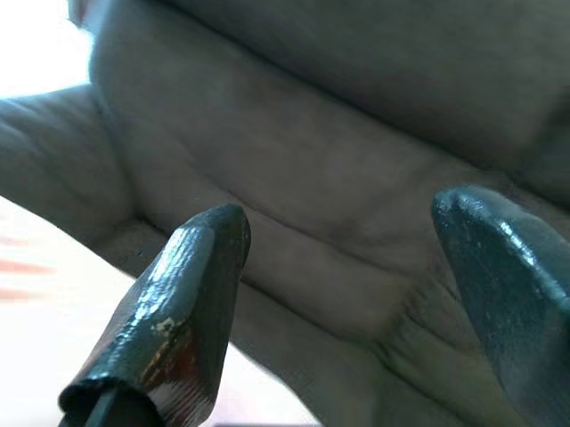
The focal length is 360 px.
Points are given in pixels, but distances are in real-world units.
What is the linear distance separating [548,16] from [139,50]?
1.685 ft

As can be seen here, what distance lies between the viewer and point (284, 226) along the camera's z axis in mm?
526

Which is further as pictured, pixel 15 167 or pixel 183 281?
pixel 15 167

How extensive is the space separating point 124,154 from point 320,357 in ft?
1.38

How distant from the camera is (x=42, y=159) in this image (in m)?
0.48

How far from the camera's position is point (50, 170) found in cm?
48.4

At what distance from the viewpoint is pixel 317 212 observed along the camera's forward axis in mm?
513

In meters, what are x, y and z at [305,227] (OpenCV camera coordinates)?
(0.031, 0.033, 0.523)

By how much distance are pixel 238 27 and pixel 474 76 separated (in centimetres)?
30.6

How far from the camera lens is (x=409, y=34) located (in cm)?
41.2

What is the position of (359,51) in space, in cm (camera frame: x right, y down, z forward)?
(9.2, -18.8, 43.6)

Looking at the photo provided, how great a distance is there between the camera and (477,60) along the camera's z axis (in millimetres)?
406

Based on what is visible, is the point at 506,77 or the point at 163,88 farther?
the point at 163,88

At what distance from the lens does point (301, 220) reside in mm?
520

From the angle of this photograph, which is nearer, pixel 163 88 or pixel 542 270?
pixel 542 270

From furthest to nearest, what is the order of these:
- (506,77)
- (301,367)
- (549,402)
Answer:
(301,367), (506,77), (549,402)

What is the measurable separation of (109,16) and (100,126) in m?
0.16

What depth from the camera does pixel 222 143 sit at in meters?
0.51

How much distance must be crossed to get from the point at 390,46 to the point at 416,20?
1.49 inches

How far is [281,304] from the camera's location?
55.3cm

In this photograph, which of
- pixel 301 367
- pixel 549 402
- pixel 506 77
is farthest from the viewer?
pixel 301 367

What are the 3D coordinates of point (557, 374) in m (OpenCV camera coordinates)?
(0.044, 0.028, 0.057)

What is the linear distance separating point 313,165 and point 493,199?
42.2 cm
